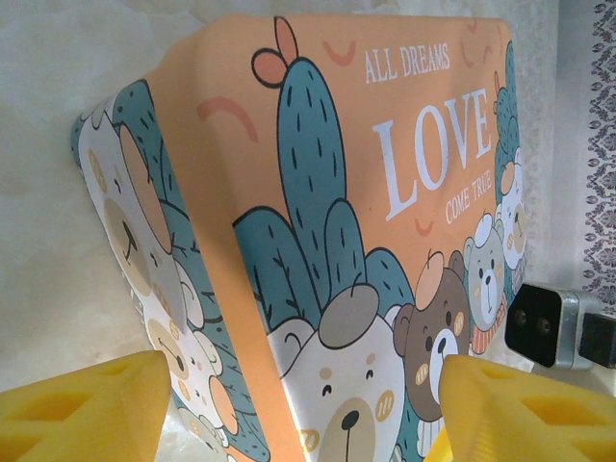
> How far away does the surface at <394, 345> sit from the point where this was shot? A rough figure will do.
~0.10 metres
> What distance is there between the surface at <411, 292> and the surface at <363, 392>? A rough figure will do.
~0.03 metres
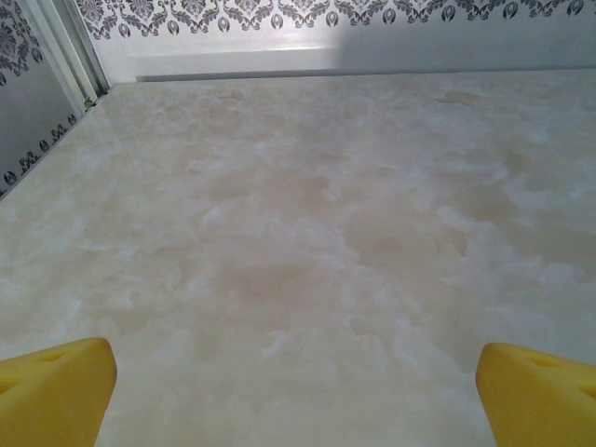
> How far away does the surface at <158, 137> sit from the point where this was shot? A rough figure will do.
~0.33 metres
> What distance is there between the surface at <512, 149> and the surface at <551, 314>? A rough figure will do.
~0.14 metres
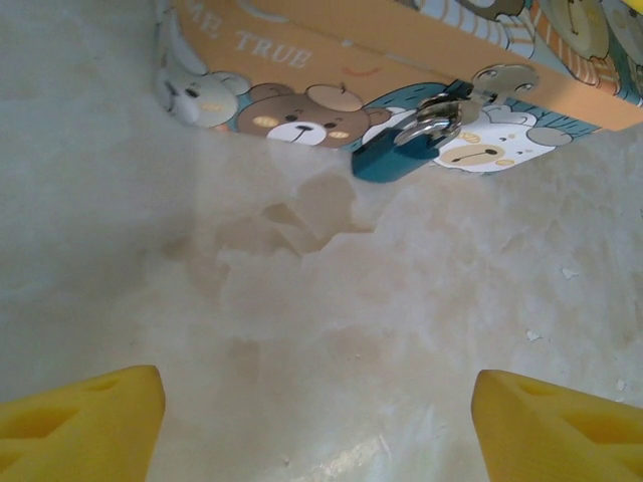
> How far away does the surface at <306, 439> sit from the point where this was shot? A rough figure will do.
~0.13 metres
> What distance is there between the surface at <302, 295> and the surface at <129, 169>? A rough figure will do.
~0.07 metres
